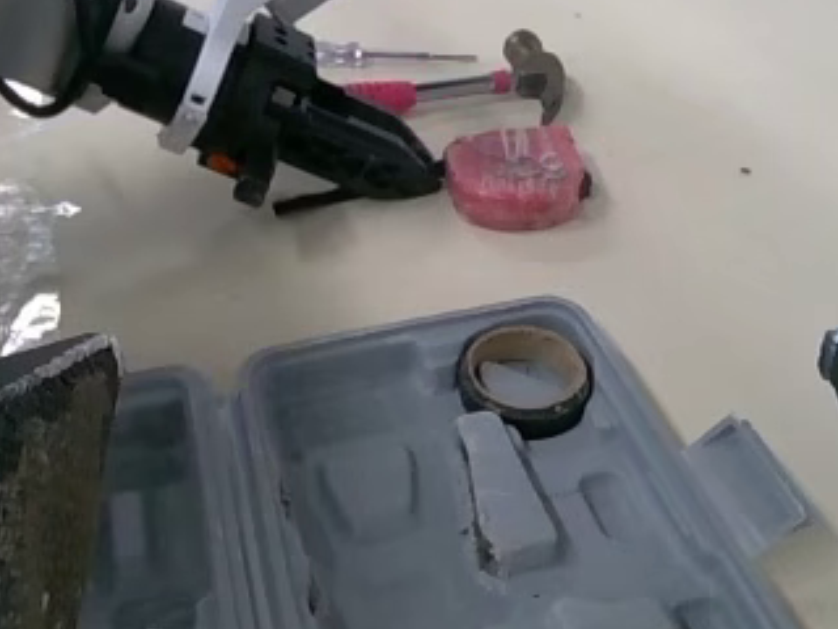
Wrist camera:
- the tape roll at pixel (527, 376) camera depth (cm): 33.4
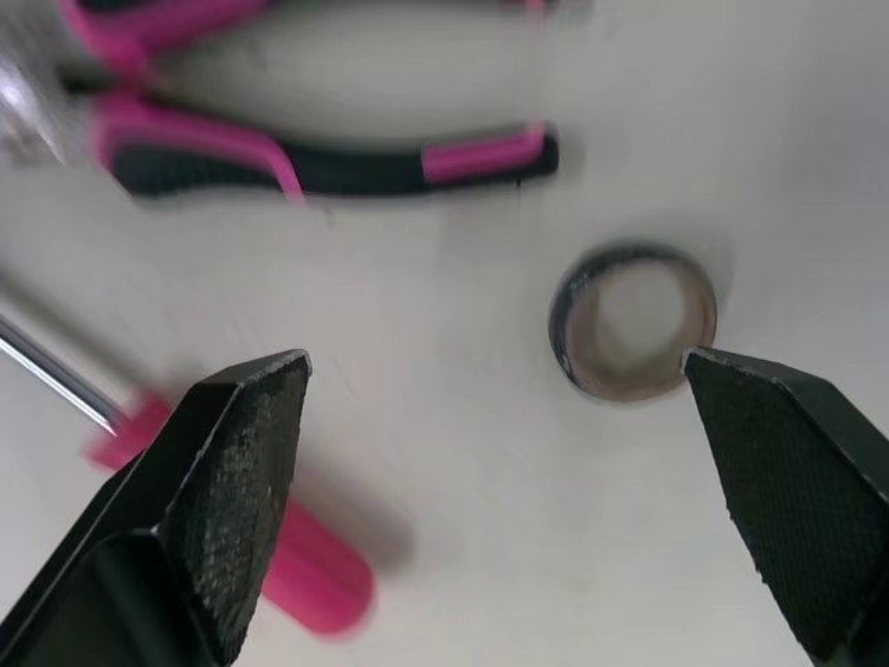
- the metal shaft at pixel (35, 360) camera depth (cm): 13.2
